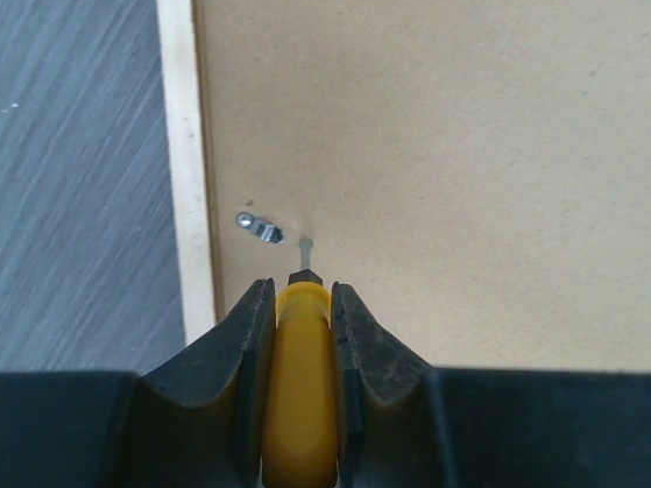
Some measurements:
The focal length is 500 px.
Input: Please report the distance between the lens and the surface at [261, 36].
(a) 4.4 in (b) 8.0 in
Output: (b) 8.0 in
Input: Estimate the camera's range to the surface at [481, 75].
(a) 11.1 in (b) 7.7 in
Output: (b) 7.7 in
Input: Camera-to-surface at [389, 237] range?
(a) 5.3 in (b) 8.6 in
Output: (b) 8.6 in
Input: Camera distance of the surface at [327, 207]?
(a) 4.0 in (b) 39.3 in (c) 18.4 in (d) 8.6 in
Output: (d) 8.6 in
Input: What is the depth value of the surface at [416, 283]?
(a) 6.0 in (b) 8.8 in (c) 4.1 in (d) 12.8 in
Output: (b) 8.8 in
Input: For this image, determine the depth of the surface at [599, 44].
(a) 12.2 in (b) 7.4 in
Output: (b) 7.4 in
